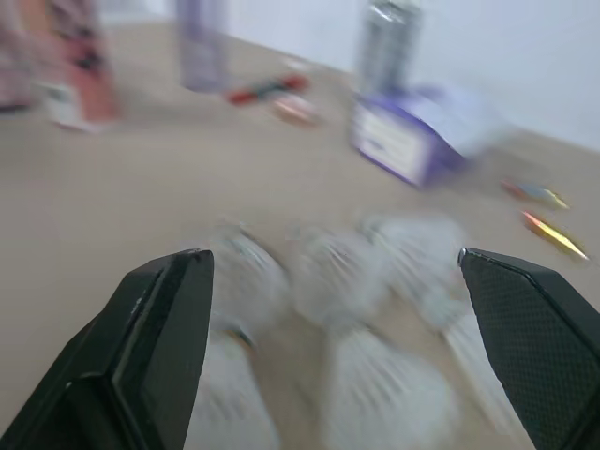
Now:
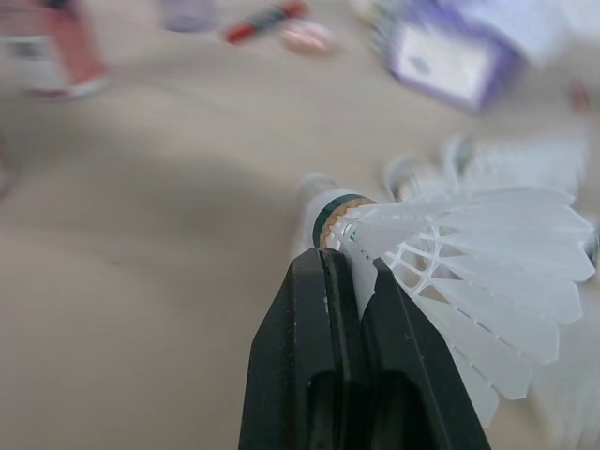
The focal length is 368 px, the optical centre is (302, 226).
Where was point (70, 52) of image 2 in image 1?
[89, 99]
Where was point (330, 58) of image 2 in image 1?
[308, 128]
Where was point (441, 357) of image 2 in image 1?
on the gripper
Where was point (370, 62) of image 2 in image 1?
[342, 136]
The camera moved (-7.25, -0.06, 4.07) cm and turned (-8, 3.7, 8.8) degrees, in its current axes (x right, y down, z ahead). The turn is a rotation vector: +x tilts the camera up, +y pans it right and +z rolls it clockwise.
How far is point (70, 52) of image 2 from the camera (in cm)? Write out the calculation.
Match in image 1: (89, 99)
Lens distortion: small
With the camera's turn undone = (89, 99) rotated by (8, -3.7, -8.8) degrees = (20, 72)
Parallax in x = 20 - 70 = -50 px
Pixels from centre = 20 - 302 = -282 px
Depth = (focal length * move right - pixels from centre * move ahead) / parallax = (368 * (-7.25) - (-282) * 4.07) / (-50) = (-2668 - (-1147.74)) / (-50) = -1520.26 / (-50) = 30.4 cm
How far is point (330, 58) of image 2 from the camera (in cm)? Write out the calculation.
Match in image 1: (308, 128)
Lens distortion: small
With the camera's turn undone = (308, 128) rotated by (8, -3.7, -8.8) degrees = (264, 72)
Parallax in x = 264 - 330 = -66 px
Pixels from centre = 264 - 302 = -38 px
Depth = (focal length * move right - pixels from centre * move ahead) / parallax = (368 * (-7.25) - (-38) * 4.07) / (-66) = (-2668 - (-154.66)) / (-66) = -2513.34 / (-66) = 38.1 cm
